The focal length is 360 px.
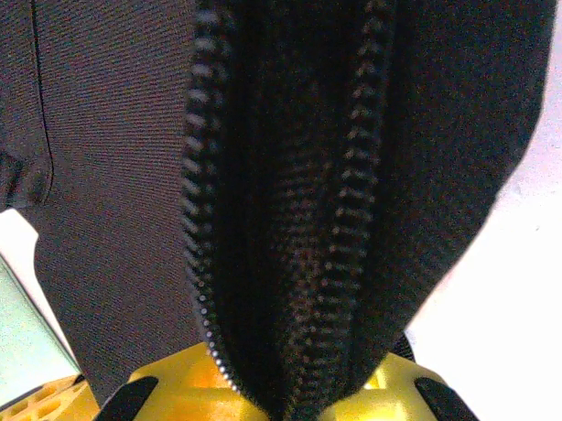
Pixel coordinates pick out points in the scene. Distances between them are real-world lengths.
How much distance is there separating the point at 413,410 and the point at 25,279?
0.489 meters

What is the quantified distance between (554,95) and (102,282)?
206 millimetres

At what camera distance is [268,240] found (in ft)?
0.198

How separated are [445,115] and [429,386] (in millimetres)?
46

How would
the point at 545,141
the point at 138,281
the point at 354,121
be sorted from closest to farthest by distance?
the point at 354,121
the point at 545,141
the point at 138,281

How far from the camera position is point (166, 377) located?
6.5 centimetres

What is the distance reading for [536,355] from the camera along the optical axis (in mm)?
108

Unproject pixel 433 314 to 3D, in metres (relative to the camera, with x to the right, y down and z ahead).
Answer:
(0.053, 0.036, 0.123)

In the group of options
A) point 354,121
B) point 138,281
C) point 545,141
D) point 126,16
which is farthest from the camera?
point 138,281

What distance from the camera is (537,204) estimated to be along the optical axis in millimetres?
92

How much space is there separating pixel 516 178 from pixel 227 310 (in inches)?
3.18

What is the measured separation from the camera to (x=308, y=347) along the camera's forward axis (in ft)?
0.189

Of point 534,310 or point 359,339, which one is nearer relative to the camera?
point 359,339

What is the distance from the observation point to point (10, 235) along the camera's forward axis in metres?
0.380

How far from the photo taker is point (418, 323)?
0.128m

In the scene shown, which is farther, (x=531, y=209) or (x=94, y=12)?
(x=94, y=12)

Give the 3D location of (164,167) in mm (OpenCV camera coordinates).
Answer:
(-49, -18, 150)

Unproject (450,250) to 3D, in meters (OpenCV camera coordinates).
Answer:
(0.030, 0.007, 0.064)

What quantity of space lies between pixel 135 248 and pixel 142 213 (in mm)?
21

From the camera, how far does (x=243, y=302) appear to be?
0.205 ft

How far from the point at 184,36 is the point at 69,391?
0.651 ft

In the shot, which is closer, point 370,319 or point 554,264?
point 370,319

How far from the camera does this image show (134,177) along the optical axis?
161 millimetres
